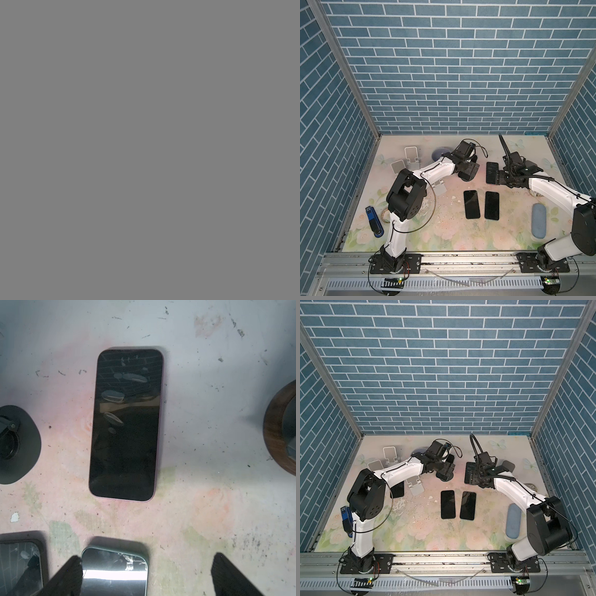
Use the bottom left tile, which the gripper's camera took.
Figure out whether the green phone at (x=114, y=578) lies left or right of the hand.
left
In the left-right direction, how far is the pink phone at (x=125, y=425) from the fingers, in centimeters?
1.7 centimeters to the left
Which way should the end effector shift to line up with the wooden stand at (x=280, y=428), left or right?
right
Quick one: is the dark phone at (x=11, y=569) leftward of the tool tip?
yes
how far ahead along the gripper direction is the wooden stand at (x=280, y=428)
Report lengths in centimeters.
9.7 centimeters
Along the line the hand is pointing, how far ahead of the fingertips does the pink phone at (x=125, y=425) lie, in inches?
4.7 inches
